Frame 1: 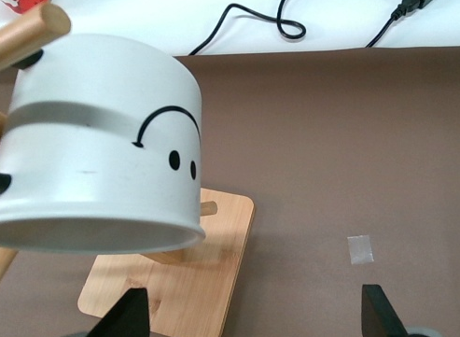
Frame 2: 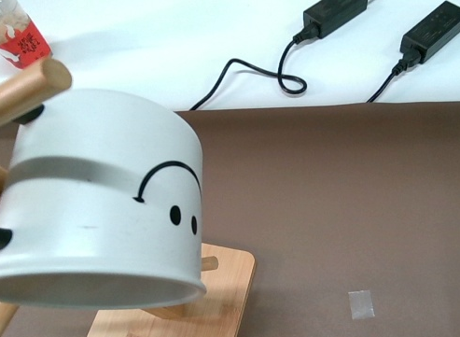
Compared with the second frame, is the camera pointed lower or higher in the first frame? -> lower
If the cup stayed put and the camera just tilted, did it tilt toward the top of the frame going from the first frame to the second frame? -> yes
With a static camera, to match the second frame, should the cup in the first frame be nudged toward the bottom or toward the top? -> toward the bottom
